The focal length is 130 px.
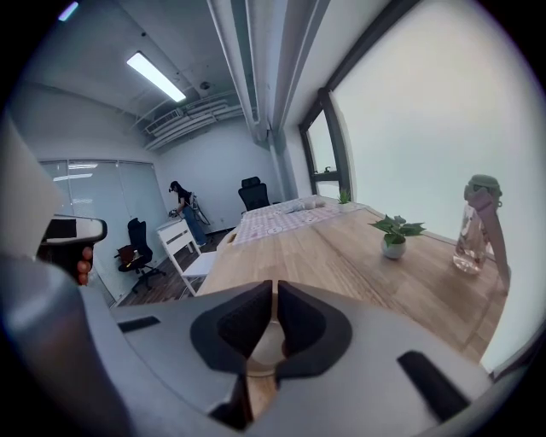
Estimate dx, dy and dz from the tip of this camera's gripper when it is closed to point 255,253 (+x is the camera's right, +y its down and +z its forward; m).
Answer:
(-0.065, 0.074, 0.332)

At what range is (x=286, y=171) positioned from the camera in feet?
8.707

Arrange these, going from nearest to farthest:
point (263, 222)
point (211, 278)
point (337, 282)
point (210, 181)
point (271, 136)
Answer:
point (337, 282), point (211, 278), point (263, 222), point (271, 136), point (210, 181)

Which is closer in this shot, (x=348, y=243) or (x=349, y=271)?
(x=349, y=271)

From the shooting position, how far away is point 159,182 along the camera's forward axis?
2815 millimetres

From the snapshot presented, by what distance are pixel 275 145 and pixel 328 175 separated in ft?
5.182

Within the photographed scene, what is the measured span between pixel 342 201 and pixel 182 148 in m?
3.905

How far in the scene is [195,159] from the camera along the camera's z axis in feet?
9.192

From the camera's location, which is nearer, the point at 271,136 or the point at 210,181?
the point at 271,136

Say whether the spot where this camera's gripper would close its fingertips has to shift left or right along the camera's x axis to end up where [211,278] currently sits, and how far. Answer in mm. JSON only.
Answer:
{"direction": "left", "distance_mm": 191}

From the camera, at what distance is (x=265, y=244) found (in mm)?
494

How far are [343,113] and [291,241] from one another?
1.268 metres

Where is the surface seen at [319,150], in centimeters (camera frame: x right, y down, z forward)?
(60.9, -94.3, 164.4)

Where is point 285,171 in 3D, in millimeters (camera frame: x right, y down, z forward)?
(198, -982, 2676)

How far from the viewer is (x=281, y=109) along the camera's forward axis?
1.615 meters

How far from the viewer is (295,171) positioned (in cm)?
205.2

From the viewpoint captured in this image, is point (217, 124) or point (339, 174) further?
point (217, 124)

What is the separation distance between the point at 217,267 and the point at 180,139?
3.931 meters

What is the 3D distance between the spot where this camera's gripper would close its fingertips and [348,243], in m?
0.333

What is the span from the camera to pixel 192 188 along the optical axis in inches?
117.08

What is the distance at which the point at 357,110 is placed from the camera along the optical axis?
0.751 metres

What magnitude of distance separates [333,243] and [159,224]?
3.778 m

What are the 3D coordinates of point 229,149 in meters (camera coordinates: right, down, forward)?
(-1.142, -1.645, 2.811)

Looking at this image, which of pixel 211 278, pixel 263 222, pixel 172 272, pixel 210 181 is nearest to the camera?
pixel 211 278

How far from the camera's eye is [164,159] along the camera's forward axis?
2.708 m

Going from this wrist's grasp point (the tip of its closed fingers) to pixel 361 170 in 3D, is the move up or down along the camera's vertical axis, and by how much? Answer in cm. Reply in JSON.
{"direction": "up", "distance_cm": 47.6}

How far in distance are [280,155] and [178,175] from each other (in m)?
2.693
